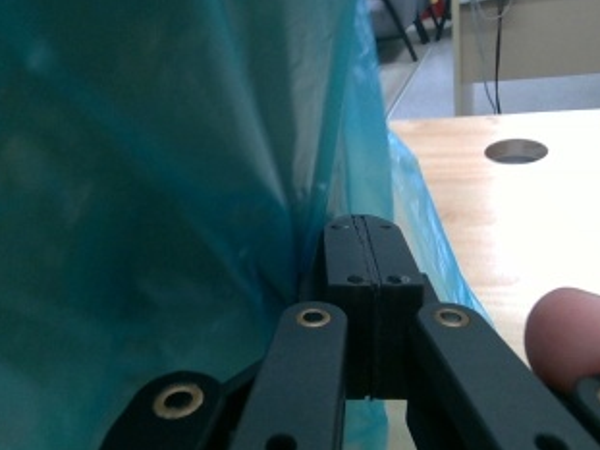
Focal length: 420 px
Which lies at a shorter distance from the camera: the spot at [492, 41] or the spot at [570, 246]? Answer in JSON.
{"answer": "spot at [570, 246]"}
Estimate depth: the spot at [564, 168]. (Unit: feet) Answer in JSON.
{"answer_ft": 1.0}
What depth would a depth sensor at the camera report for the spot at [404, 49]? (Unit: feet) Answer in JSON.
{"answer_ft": 11.4}
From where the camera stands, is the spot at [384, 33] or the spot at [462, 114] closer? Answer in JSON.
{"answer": "spot at [462, 114]"}
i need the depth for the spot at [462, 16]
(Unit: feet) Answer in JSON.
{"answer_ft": 4.5}
